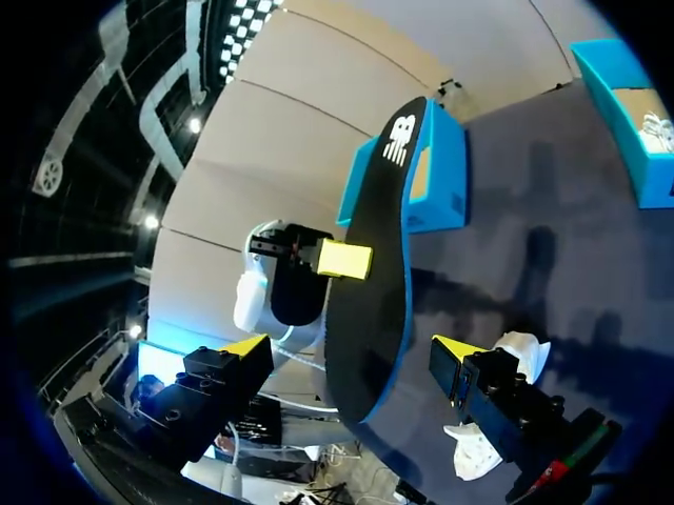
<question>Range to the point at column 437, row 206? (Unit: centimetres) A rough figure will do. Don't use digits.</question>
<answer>forty centimetres</answer>
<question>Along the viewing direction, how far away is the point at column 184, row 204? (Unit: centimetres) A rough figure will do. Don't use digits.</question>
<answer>one hundred thirty-eight centimetres</answer>
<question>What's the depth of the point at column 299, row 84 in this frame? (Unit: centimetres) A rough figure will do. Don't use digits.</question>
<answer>one hundred forty-six centimetres</answer>
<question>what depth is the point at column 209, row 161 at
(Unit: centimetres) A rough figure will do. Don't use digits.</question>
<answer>one hundred forty-eight centimetres</answer>
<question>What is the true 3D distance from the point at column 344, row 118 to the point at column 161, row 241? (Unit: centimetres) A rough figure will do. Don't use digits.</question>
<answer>one hundred ninety-four centimetres</answer>
